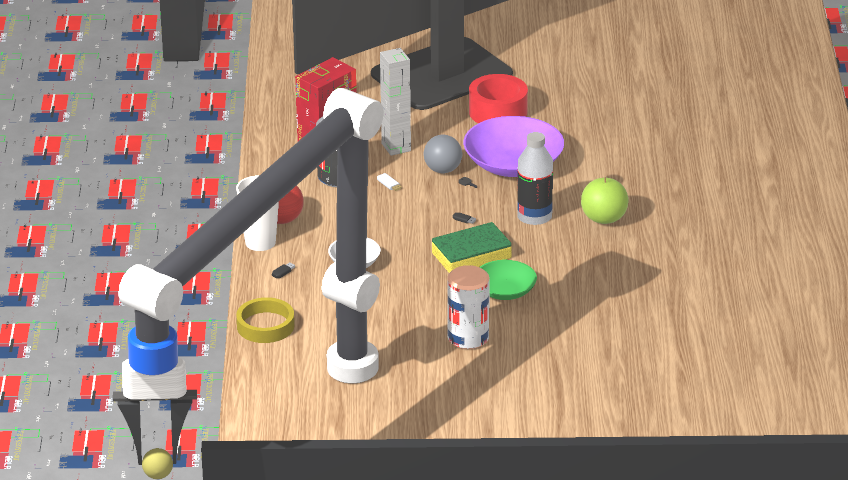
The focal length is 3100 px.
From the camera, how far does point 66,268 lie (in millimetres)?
6182

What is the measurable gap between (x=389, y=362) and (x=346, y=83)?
643mm

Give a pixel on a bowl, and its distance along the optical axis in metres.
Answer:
(508, 142), 5.412 metres

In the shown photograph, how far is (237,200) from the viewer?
445.3cm

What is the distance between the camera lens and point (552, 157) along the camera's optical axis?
17.550ft

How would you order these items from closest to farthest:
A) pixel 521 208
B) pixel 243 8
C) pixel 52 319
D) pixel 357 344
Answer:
pixel 357 344, pixel 521 208, pixel 52 319, pixel 243 8

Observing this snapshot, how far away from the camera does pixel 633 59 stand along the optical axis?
5.662 m

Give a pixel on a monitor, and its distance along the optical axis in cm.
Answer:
(389,23), 548.3 cm

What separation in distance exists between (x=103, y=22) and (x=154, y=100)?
367 mm

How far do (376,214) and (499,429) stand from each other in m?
0.630

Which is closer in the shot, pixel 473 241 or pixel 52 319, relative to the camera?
pixel 473 241

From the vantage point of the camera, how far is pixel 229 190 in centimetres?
641.4

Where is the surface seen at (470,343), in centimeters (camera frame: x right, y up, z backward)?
(7.4, -16.4, -490.9)

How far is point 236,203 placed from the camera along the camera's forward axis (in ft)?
14.594

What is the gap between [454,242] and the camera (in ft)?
16.792

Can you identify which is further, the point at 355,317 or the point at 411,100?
the point at 411,100

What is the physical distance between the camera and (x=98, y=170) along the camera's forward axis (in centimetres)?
648.1

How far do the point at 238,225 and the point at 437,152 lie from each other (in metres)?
0.929

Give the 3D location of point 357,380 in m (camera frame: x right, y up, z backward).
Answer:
(-0.104, -0.219, -4.840)
